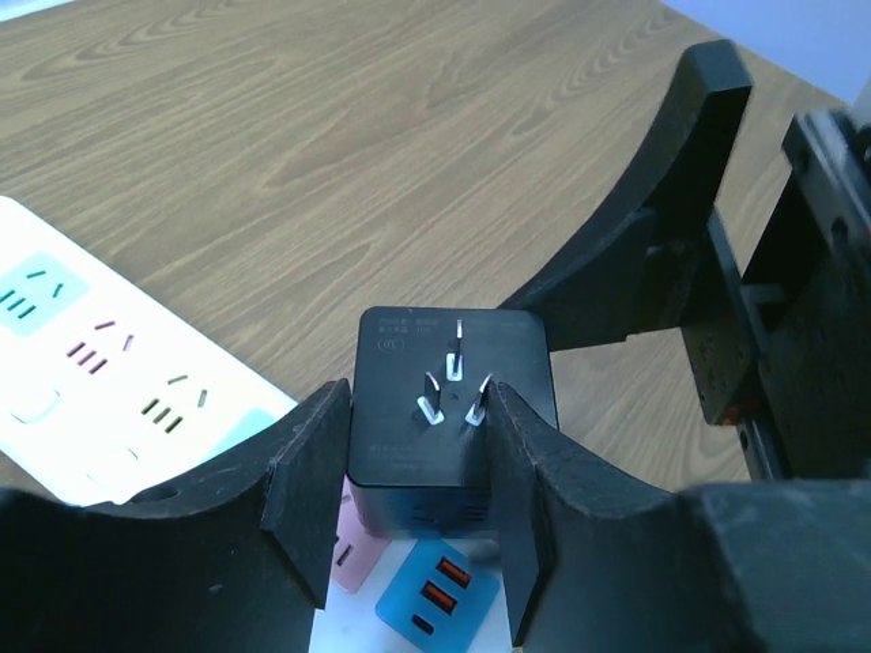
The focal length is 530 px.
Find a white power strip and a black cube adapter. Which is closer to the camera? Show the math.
White power strip: at (119, 397), depth ~ 20.7 cm
Black cube adapter: at (418, 479), depth ~ 14.3 cm
Compare the depths: 14.3 < 20.7
Answer: black cube adapter
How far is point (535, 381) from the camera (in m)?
0.16
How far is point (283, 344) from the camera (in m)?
0.26
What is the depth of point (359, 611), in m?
0.18
